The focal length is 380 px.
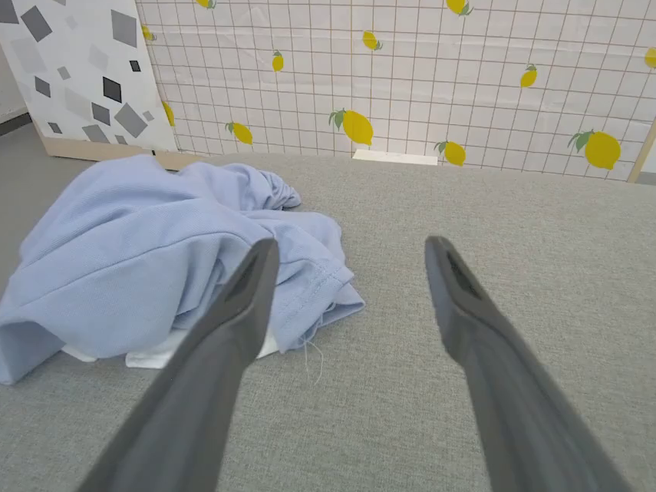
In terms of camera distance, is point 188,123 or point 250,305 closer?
point 250,305

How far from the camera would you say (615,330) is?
24.4 cm

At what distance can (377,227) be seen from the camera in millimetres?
344

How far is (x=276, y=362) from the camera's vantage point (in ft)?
0.798

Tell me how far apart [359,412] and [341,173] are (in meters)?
0.287

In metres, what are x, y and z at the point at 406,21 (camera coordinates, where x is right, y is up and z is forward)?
(0.169, 0.486, 0.775)

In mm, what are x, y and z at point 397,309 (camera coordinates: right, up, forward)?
(49, -45, 267)

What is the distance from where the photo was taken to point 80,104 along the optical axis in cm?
112.1

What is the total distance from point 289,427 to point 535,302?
18.8 cm

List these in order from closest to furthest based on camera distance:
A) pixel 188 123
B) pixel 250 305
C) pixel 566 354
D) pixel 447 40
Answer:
1. pixel 250 305
2. pixel 566 354
3. pixel 447 40
4. pixel 188 123

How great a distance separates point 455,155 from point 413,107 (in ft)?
0.534

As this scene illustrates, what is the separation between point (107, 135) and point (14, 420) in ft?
3.818

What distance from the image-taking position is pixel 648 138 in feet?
2.584

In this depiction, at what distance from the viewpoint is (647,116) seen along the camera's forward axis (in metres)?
0.764

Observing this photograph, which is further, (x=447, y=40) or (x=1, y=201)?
(x=1, y=201)

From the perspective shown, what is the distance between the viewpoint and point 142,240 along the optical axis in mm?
205

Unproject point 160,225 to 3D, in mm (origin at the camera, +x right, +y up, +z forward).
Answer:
(-91, 12, 206)

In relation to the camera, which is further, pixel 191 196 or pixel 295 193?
pixel 295 193

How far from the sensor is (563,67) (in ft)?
2.467

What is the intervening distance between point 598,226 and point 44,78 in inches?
56.15

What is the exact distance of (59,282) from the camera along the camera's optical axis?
20.3 centimetres

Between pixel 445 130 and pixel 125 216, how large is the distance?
0.831 metres

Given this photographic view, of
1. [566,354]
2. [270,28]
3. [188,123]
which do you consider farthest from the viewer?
[188,123]
